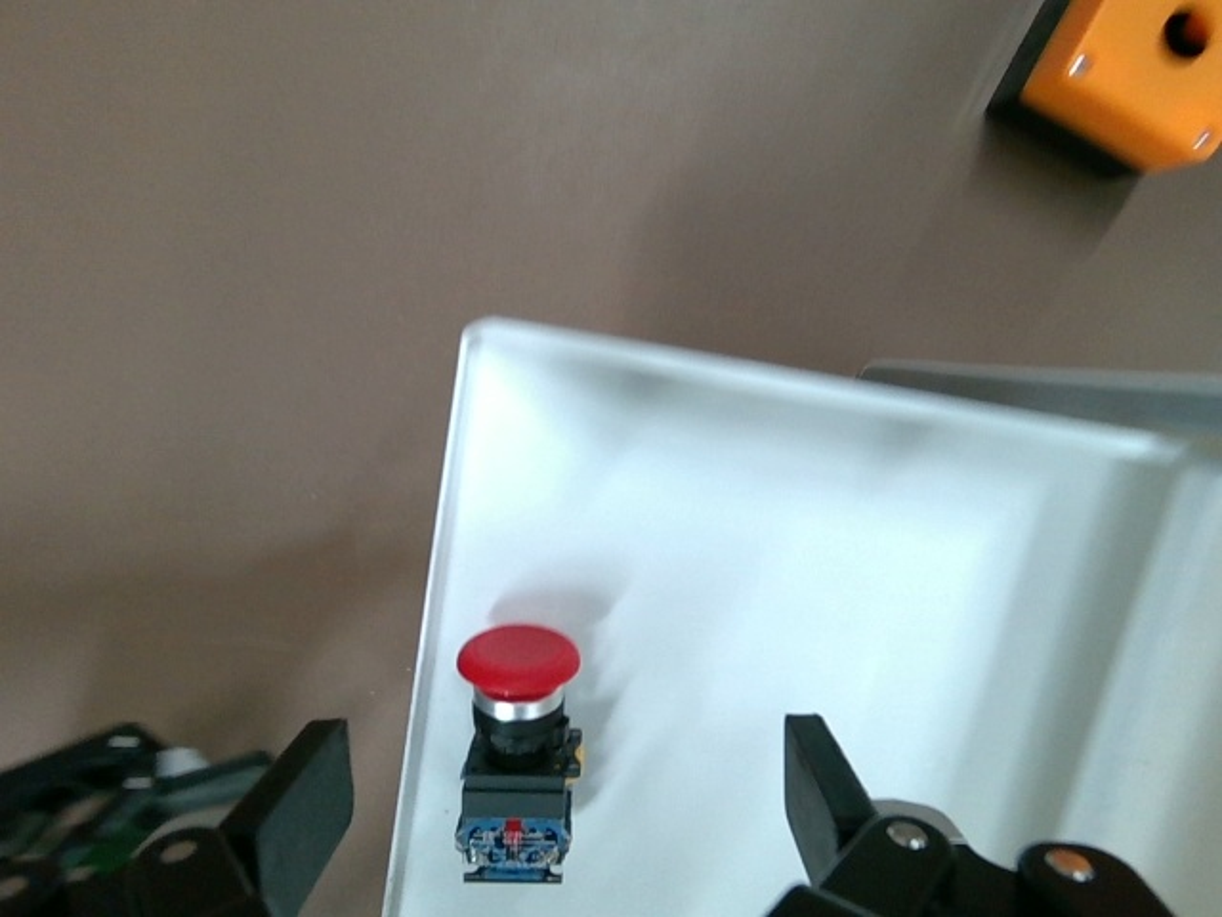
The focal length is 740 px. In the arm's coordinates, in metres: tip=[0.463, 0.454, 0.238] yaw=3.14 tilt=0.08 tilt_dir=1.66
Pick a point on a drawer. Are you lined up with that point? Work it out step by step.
Drawer: at (800, 497)
Where the gripper would land: (578, 586)
Gap right in the picture: about 0.076 m
Gap up in the picture: about 0.028 m
Picture right, in the arm's axes = (cos(yaw), sin(yaw)) = (cos(3.14), sin(3.14)) = (-1.000, 0.002)
Picture up, in the arm's axes = (-sin(yaw), cos(yaw)) = (-0.002, -1.000)
Move = gap right * picture right + gap up * picture up = 0.076 * (-1.000, 0.002) + 0.028 * (-0.002, -1.000) = (-0.076, -0.028) m
Goal = tip + move = (0.463, 0.454) + (-0.076, -0.028) = (0.387, 0.426) m
Length of the move = sqrt((-0.076)^2 + (-0.028)^2) = 0.081 m
Lined up (within 0.02 m)? 0.081 >= 0.02, so no
